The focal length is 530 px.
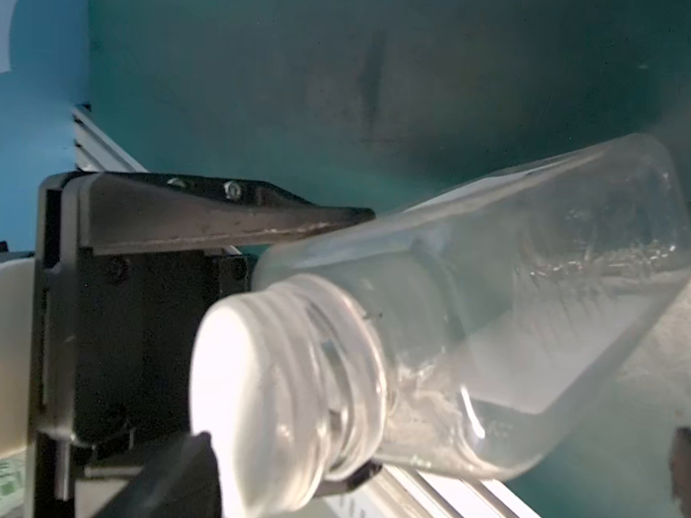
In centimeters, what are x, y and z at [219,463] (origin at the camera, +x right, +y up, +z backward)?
(-2.1, -3.3, -10.8)

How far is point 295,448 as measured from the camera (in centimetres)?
10.3

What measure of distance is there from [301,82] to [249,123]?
0.073m

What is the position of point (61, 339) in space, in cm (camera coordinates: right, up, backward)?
(-7.7, -1.9, -17.1)

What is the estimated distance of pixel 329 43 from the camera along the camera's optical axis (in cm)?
31.3

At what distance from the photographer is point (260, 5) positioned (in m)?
0.356

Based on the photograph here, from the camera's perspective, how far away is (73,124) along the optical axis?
70.8cm

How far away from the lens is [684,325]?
19.8 centimetres

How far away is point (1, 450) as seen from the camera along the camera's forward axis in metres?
0.174

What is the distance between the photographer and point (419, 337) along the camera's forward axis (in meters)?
0.104

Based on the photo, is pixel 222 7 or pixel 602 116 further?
pixel 222 7

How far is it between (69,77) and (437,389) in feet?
2.322

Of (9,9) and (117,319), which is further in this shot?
(9,9)

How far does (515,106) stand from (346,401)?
0.561 ft

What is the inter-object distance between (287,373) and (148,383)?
0.322 feet

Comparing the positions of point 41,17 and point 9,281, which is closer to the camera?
point 9,281

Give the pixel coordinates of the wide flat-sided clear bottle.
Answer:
[495,311]

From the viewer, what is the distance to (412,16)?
26.0cm
